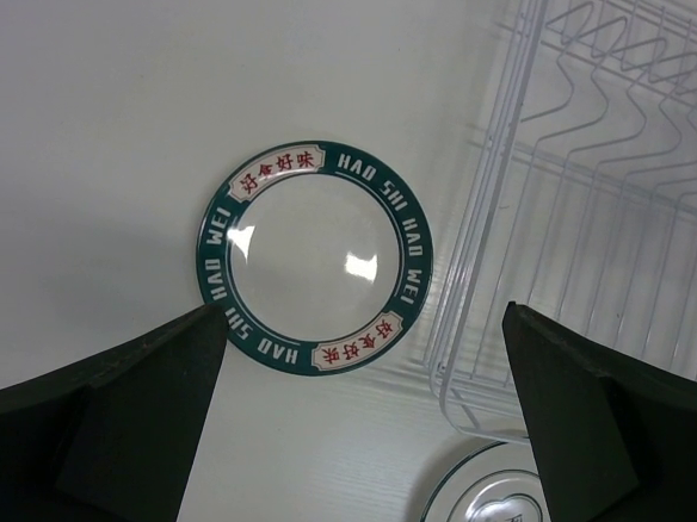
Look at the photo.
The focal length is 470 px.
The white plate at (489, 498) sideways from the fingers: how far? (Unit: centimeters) 9.8 centimeters right.
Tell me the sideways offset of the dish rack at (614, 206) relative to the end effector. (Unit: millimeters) 221 millimeters right.
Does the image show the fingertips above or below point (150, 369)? Above.
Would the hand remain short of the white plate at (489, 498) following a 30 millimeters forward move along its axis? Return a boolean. False
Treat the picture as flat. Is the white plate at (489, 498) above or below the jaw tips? Below.
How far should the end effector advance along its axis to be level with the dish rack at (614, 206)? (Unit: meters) 0.227 meters.
